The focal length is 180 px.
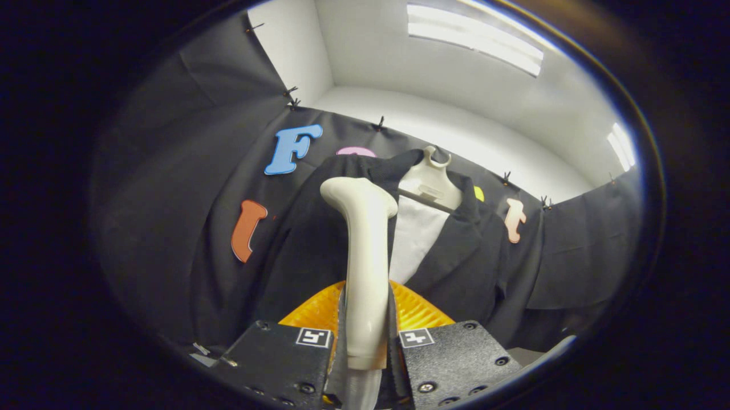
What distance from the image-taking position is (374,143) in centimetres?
92.4

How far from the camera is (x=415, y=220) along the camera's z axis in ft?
0.880

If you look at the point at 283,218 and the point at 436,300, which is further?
the point at 283,218

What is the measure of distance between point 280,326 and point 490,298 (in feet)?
1.004

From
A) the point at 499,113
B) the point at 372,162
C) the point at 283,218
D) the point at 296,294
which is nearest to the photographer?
the point at 296,294

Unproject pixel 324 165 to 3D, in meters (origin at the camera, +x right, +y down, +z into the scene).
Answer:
(-0.079, -0.081, 0.301)

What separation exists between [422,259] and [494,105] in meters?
2.205

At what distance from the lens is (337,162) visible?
305 millimetres

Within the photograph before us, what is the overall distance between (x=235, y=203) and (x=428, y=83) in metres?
2.166

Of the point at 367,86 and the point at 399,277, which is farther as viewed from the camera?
the point at 367,86

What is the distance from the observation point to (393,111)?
160.9cm

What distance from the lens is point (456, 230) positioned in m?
0.254

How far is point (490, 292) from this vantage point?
0.724ft

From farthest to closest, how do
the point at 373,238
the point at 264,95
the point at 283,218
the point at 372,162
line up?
the point at 264,95
the point at 372,162
the point at 283,218
the point at 373,238

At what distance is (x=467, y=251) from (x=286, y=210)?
0.279 m

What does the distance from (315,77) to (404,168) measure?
2130mm

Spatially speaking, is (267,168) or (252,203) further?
(267,168)

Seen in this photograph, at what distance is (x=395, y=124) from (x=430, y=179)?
1.454 meters

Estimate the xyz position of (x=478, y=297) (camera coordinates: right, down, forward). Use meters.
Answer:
(0.166, 0.159, 0.213)

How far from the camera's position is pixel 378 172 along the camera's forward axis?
0.930 ft

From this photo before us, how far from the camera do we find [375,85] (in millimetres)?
1780

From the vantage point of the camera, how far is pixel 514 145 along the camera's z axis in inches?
54.71

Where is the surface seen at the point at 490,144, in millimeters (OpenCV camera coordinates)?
(1156, -697, 1380)
